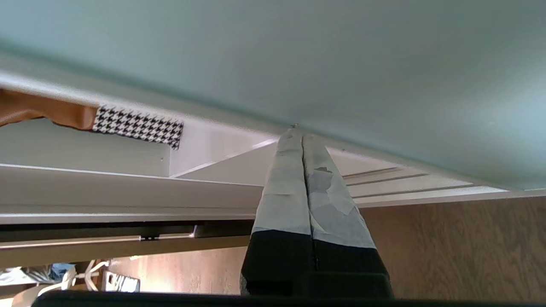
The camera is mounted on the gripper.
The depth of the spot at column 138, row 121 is 70.0 cm.
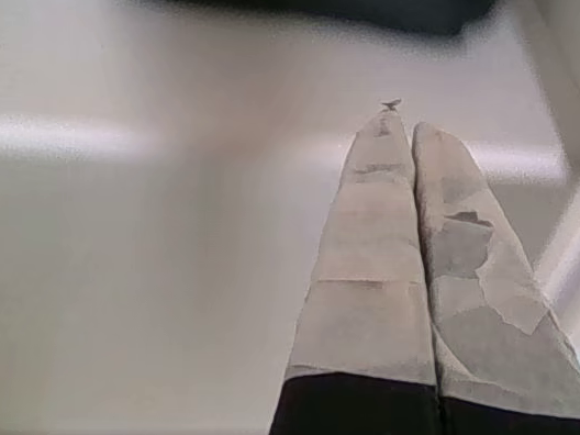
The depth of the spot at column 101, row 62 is 54.8 cm.
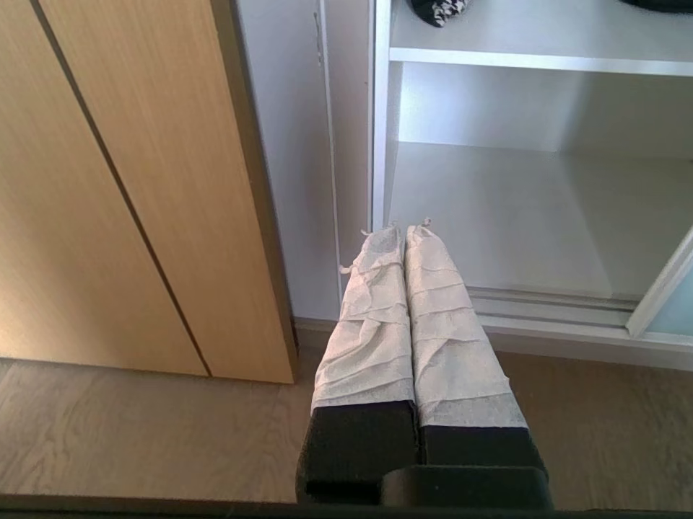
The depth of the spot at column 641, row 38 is 63.6 cm.
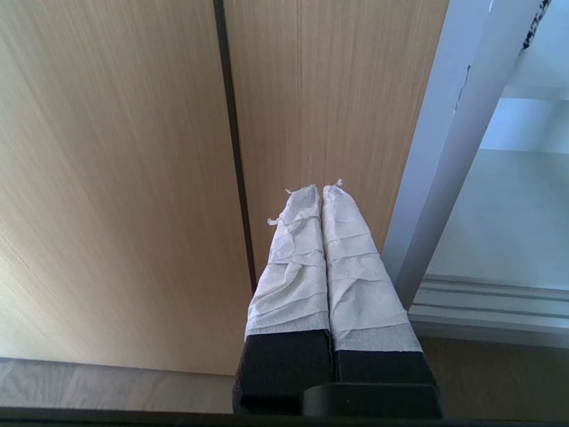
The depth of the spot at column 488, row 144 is 116.7 cm.
